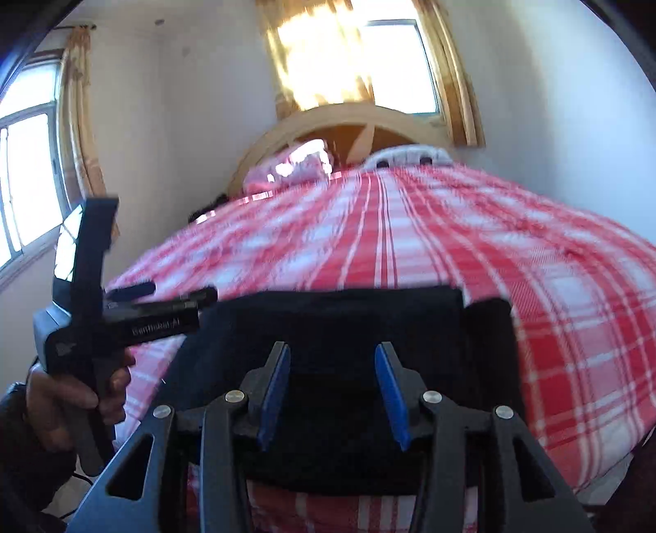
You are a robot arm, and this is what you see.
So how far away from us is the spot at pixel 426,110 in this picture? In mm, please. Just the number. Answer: 1550
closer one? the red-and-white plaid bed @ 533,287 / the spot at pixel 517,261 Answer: red-and-white plaid bed @ 533,287
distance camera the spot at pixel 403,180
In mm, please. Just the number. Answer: 982
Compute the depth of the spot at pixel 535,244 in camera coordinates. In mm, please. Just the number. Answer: 269
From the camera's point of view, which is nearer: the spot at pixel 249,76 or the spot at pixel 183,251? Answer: spot at pixel 183,251
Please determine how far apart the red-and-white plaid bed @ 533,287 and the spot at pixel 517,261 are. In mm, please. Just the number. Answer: 53
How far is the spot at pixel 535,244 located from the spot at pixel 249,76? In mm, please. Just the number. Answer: 2260
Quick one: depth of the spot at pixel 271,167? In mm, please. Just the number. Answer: 1387
